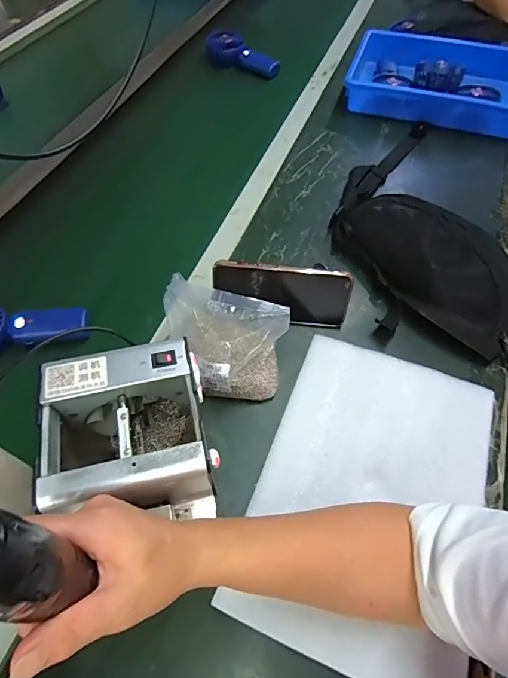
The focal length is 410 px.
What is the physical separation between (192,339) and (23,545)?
30.8 cm

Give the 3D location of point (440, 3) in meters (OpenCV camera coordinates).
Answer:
(0.501, -0.903, 1.112)

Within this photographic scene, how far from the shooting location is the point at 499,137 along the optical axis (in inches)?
30.31

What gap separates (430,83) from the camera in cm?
77.7

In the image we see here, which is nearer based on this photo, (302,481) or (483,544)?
(483,544)

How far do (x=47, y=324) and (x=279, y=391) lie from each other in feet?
1.020

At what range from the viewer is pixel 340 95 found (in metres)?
0.860

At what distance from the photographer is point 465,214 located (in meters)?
0.702

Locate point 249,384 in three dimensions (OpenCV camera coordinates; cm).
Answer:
(-0.5, 5.1, 47.1)

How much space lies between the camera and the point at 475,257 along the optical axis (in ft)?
1.687

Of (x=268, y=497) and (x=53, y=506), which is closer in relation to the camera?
(x=53, y=506)

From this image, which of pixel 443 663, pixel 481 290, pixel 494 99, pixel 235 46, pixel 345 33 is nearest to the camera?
pixel 443 663

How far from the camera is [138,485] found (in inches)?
11.97

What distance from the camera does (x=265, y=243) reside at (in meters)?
0.631

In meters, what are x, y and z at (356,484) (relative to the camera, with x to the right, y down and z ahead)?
(0.108, 0.153, 0.435)

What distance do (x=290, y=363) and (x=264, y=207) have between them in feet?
0.950

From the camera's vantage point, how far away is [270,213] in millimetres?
668

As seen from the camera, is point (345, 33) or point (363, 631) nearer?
point (363, 631)

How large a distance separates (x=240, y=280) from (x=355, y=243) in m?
0.192

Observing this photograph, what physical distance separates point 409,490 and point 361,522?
118mm

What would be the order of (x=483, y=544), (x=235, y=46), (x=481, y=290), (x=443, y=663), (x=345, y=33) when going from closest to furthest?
(x=483, y=544)
(x=443, y=663)
(x=481, y=290)
(x=235, y=46)
(x=345, y=33)

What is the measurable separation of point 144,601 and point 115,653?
0.171 metres

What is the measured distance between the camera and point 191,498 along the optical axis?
1.159 ft
